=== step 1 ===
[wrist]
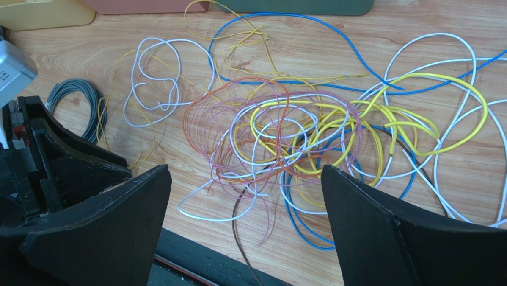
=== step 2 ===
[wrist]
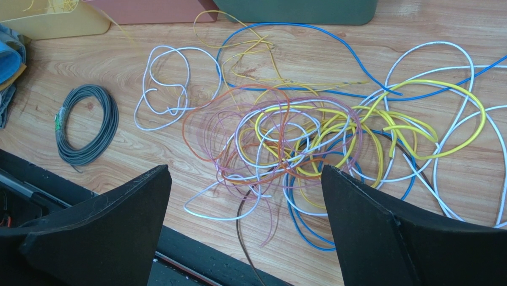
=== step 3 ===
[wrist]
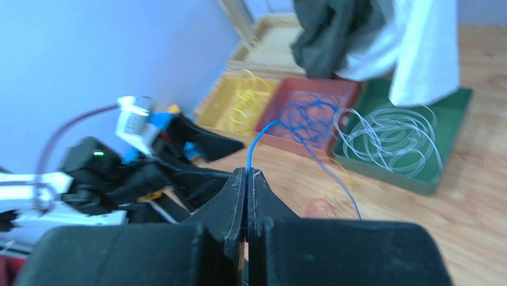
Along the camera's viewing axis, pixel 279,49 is 89 centimetres out.
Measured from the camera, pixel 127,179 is 39 centimetres away.
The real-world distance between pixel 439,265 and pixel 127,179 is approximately 41 centimetres.
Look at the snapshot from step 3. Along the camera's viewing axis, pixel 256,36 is 94 centimetres out.
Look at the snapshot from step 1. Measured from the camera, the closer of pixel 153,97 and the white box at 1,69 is the white box at 1,69.
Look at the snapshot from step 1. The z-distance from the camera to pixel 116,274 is 9 centimetres.
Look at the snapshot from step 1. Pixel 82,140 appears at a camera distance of 29 centimetres.
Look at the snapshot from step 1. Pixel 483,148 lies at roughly 23 centimetres from the camera.
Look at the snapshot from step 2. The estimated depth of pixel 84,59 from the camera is 44 centimetres.
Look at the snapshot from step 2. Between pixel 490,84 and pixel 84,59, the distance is 53 centimetres.
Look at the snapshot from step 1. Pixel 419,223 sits 7 centimetres from the camera.
